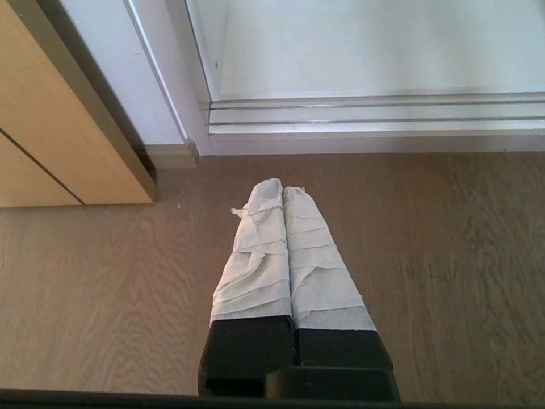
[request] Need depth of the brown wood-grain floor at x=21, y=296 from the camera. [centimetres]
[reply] Looks like 68.7cm.
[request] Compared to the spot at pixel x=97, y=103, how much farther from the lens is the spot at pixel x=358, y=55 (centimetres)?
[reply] Something like 31.7cm.
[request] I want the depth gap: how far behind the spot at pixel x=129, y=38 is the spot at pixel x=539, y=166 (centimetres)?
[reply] Roughly 27.6cm.
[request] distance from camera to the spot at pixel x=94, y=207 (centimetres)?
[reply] Maybe 76.2cm.
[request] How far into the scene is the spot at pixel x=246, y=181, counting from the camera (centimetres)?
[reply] I'd say 77.8cm.
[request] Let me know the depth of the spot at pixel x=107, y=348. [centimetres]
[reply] About 64.1cm.
